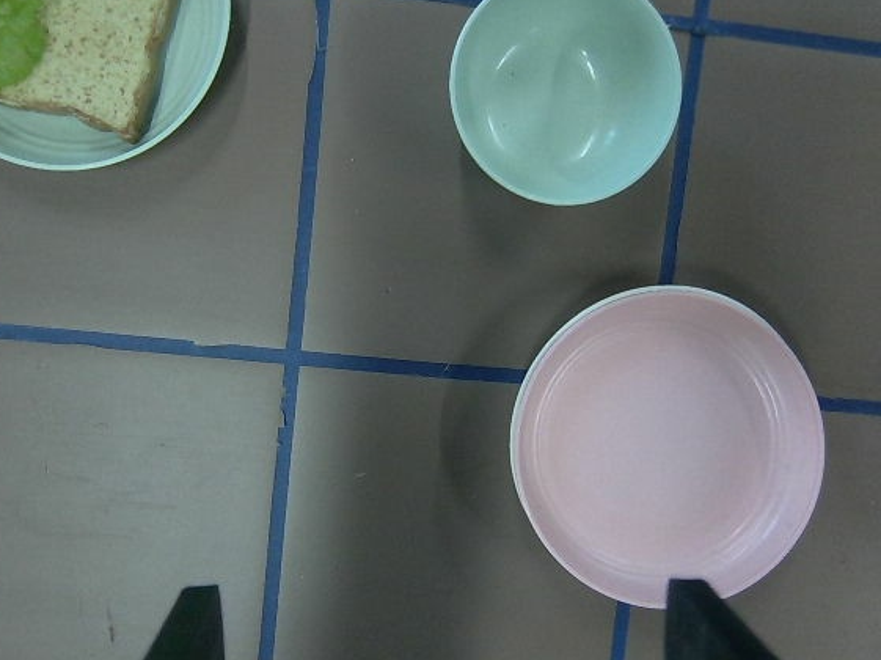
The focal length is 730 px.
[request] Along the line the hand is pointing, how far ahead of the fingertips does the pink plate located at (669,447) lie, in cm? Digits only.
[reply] 32.8
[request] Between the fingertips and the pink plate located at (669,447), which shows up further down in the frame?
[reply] the fingertips
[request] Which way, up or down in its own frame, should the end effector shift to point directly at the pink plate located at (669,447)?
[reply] down
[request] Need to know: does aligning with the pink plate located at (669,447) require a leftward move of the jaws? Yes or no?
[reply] no
